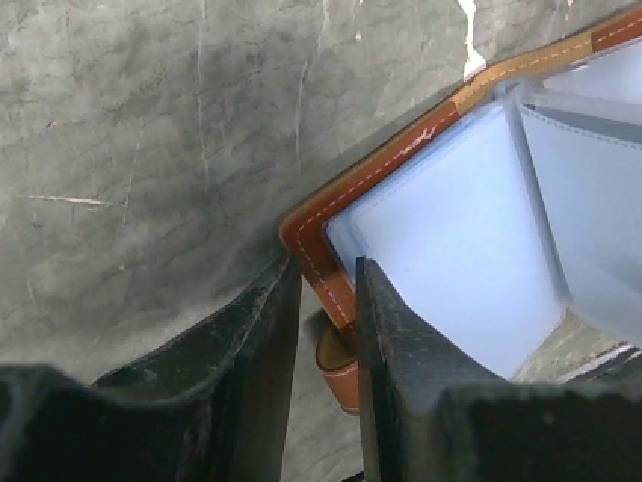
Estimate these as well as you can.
> Camera distance of the card holder at pixel (x=367, y=188), in cm? Format: JSON
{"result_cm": 15}
> Is pixel (x=234, y=411) more remote from the camera than pixel (x=132, y=139)? Format: JSON
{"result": false}
> Kindly provide the distance between the card holder at pixel (x=367, y=188) and pixel (x=271, y=256). Answer in cm. Format: JSON
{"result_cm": 3}
> How far is pixel (x=444, y=130) from pixel (x=608, y=283), in cm? Format: JSON
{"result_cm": 7}
> Which is closer to the camera if you compare pixel (x=444, y=130) and pixel (x=567, y=278)? Format: JSON
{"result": "pixel (x=444, y=130)"}
> Nearer to camera: pixel (x=615, y=150), or pixel (x=608, y=283)? Format: JSON
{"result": "pixel (x=615, y=150)"}
